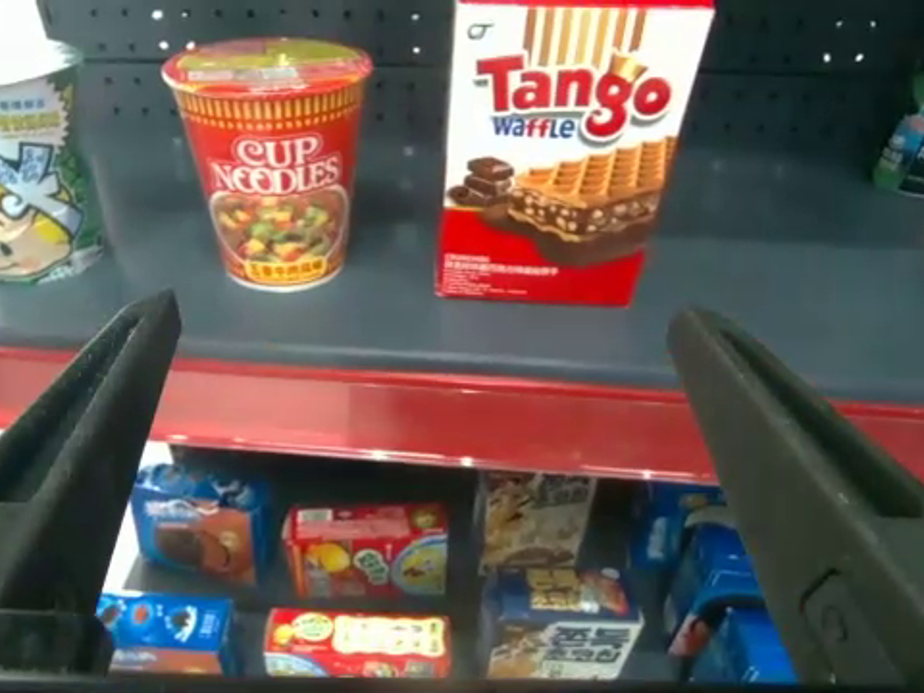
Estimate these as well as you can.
1. To end up at the red shelf lip, should the red noodle cup be nudged left or right? Answer in JSON.
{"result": "right"}
2. Does the orange cake box at pixel <362, 549> have to move farther from or closer to the camera to get to the red noodle cup? Answer in JSON.
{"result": "closer"}
3. Which vertical direction in the frame gets the red shelf lip over to the red noodle cup? Answer in JSON.
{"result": "up"}
